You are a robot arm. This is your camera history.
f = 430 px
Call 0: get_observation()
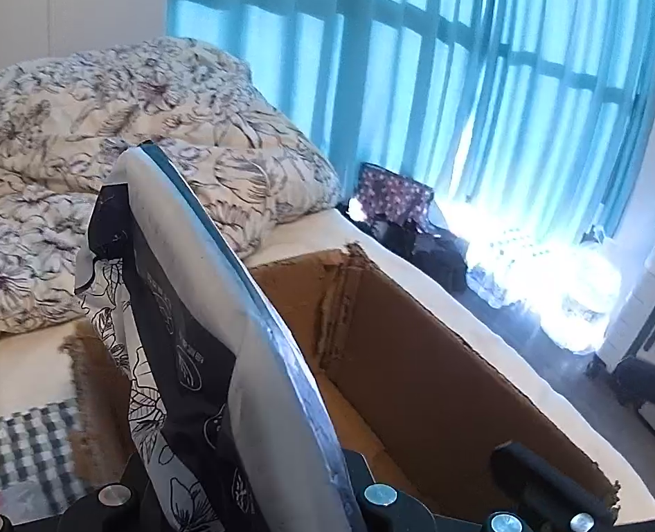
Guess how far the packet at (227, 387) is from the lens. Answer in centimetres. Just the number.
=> 7.7
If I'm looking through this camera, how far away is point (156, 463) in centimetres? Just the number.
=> 7.9
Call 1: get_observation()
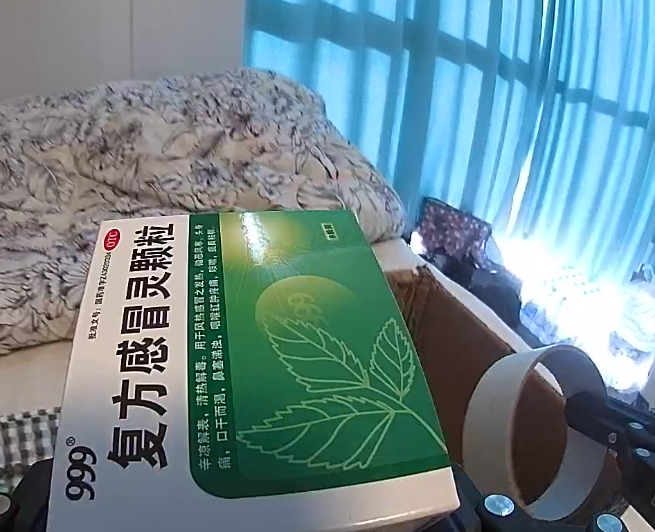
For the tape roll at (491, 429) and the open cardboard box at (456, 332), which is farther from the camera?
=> open cardboard box
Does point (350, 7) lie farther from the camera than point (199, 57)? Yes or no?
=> Yes.
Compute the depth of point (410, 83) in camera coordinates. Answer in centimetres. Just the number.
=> 163.0
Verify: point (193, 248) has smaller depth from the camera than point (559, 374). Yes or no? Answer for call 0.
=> Yes.
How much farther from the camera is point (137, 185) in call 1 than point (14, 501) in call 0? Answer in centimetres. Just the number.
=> 41.3
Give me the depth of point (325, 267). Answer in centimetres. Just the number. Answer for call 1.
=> 10.2
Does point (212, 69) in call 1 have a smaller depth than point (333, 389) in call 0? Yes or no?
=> No.
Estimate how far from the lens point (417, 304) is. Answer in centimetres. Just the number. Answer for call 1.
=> 39.3
